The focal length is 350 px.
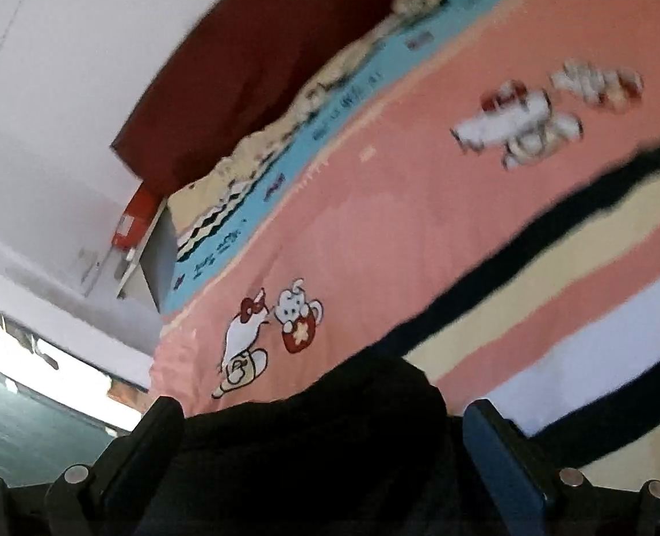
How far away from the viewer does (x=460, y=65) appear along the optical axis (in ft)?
1.841

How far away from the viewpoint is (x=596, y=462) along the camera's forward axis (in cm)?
15.2

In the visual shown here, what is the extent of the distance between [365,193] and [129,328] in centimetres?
119.4

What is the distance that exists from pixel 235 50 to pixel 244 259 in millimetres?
891

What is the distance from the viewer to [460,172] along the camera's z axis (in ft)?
1.360

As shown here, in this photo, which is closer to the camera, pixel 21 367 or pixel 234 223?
pixel 234 223

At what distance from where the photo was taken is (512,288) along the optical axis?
0.916 feet

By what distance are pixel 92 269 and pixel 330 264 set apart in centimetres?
124.6

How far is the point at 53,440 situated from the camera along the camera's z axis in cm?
137.7

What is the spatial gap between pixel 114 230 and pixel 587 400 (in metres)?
1.777

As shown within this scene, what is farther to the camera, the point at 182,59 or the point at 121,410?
the point at 121,410

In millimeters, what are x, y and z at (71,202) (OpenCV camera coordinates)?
(-1220, -343, 1348)

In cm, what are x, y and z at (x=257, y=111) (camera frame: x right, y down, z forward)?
(-27.5, -61.1, 126.2)

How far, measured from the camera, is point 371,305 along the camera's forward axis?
404 millimetres

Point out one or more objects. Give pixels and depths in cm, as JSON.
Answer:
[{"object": "bed", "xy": [403, 208], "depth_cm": 46.1}]

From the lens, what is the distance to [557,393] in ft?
0.654

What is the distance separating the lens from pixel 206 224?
1.205 m
